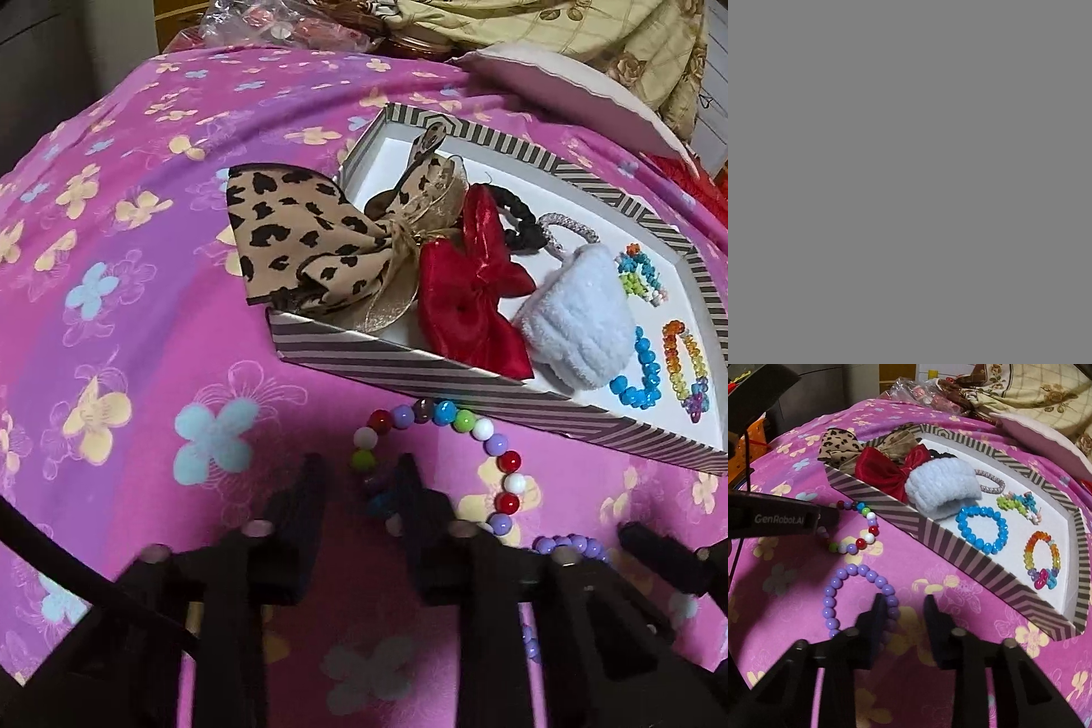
Tell me the distance from the viewpoint to the surface at 259,452.
Answer:
Roughly 12.8 cm from the viewpoint.
how far is the surface at 599,313 from the surface at 411,323 in real life
Answer:
About 8.4 cm, straight-line.
How far away from the viewer does the surface at 118,467 sit?
Answer:
The surface at 118,467 sits about 11.5 cm away.
